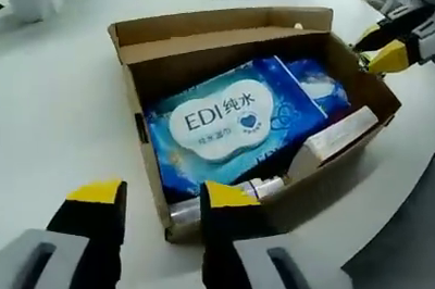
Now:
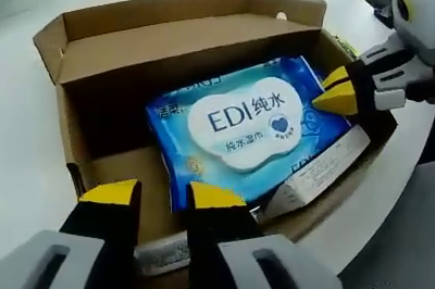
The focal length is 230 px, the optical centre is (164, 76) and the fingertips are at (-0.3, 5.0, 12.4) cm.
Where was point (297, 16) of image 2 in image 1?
[310, 24]
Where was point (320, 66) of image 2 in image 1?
[330, 64]
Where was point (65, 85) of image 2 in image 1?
[131, 66]
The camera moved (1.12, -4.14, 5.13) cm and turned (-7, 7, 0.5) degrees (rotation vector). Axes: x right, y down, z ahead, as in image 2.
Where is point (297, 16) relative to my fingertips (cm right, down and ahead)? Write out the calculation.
In image 1: (310, 24)
Lens distortion: too large to triangulate
Depth ≈ 26.8 cm
Right of the camera ≈ 18.1 cm
Down from the camera ≈ -8.2 cm
Offset = (right, down, depth) − fingertips = (18.1, -8.2, 26.8) − (-0.3, 5.0, 12.4) = (18.4, -13.2, 14.4) cm
Between the fingers? no
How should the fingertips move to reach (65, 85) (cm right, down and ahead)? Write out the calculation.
In image 1: (131, 66)
Lens distortion: small
Without the rotation = (131, 66) rotated by (7, -7, -0.5) degrees = (101, 37)
Disparity in y = 37 − 85 = -48 px
Pixels from centre = 37 − 76 = -39 px
Depth = (focal length × move down − pixels from centre × move ahead) ÷ disparity = (230 × (-4.14) − (-39) × 5.13) ÷ (-48) = (-952.2 − (-200.07)) ÷ (-48) = -752.13 ÷ (-48) = 15.7 cm
Right of the camera ≈ -7.2 cm
Down from the camera ≈ 0.6 cm
Offset = (right, down, depth) − fingertips = (-7.2, 0.6, 15.7) − (-0.3, 5.0, 12.4) = (-6.9, -4.4, 3.3) cm
Between the fingers? no
